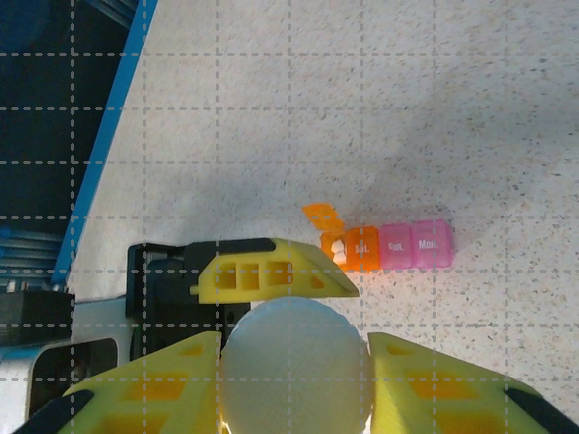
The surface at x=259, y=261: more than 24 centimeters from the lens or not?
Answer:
no
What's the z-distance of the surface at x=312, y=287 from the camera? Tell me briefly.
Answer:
The depth of the surface at x=312, y=287 is 13.7 centimeters.
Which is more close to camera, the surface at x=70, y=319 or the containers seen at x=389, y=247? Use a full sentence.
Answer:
Of the surface at x=70, y=319 and the containers seen at x=389, y=247, nearest the camera position is the surface at x=70, y=319.
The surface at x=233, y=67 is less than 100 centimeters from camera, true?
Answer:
yes
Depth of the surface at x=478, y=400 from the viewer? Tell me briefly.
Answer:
The surface at x=478, y=400 sits 6.0 centimeters from the camera.
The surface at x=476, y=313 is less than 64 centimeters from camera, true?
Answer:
yes
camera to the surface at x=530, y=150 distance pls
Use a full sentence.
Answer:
The estimated depth of the surface at x=530, y=150 from the camera is 27.6 centimeters.
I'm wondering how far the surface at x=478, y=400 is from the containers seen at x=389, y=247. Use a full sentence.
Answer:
Measured point to point, the containers seen at x=389, y=247 and the surface at x=478, y=400 are 24.7 centimeters apart.
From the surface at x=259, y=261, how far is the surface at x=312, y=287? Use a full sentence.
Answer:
distance from the surface at x=259, y=261 to the surface at x=312, y=287 is roughly 2.4 centimeters
